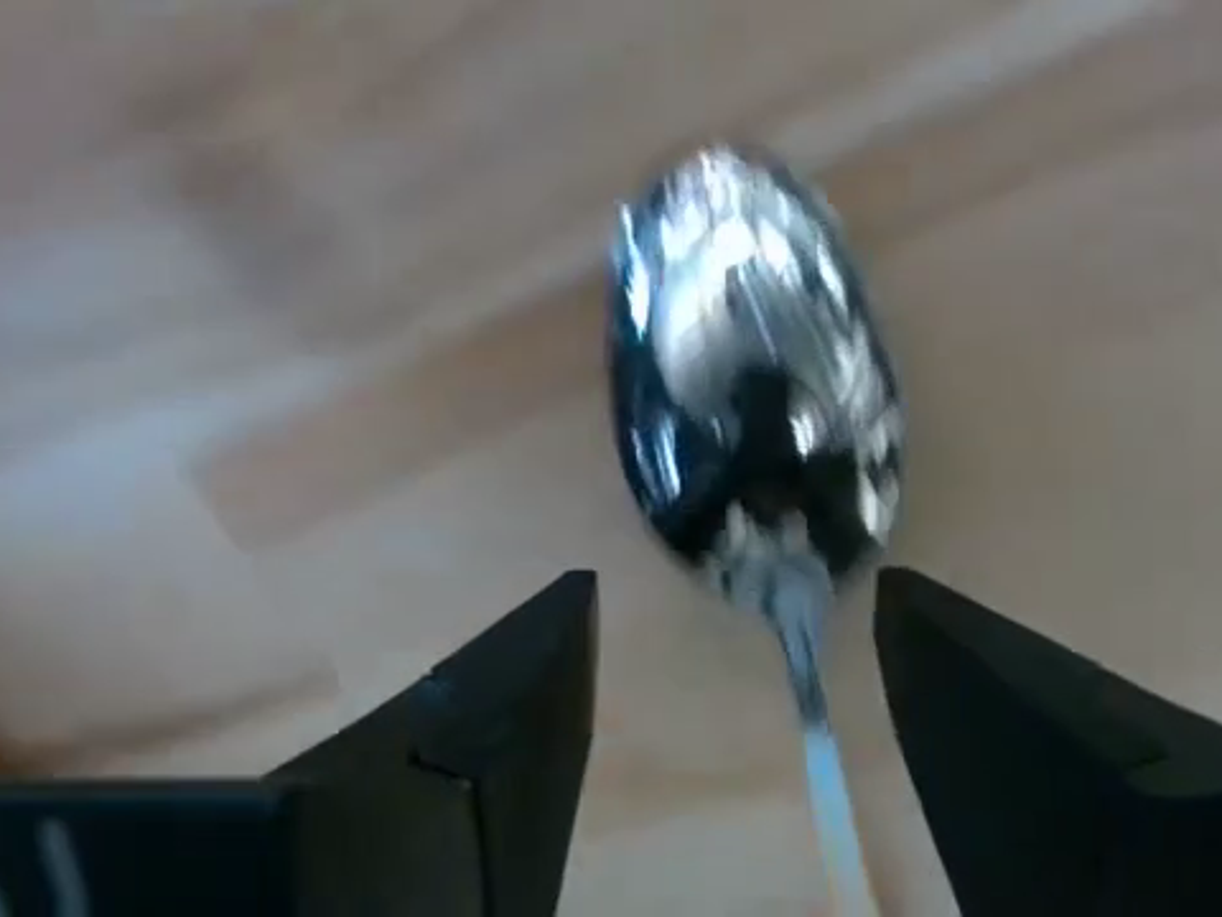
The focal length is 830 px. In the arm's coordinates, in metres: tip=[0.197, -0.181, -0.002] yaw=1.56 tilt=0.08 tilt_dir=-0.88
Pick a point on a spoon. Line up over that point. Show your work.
Spoon: at (757, 411)
Going straight down, the gripper lands at: (746, 609)
Offset right in the picture ≈ 0.001 m
Offset up in the picture ≈ 0.029 m
Picture right, in the arm's axes = (cos(yaw), sin(yaw)) = (cos(1.56), sin(1.56)) = (0.011, 1.000)
Picture up, in the arm's axes = (-sin(yaw), cos(yaw)) = (-1.000, 0.011)
Move = offset right × picture right + offset up × picture up = 0.001 × (0.011, 1.000) + 0.029 × (-1.000, 0.011) = (-0.029, 0.001) m
Goal = tip + move = (0.197, -0.181) + (-0.029, 0.001) = (0.168, -0.180) m
Length of the move = √((-0.029)² + 0.001²) = 0.029 m
Lined up before the move (within 0.02 m)? 0.029 ≥ 0.02, so no
